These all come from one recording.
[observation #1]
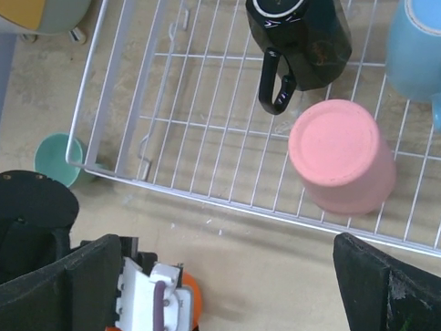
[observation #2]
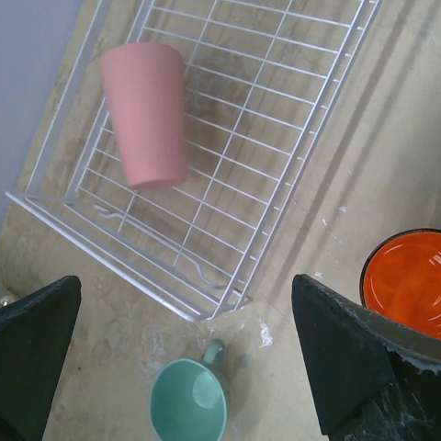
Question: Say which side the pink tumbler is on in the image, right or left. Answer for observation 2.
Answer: left

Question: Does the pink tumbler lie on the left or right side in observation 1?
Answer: right

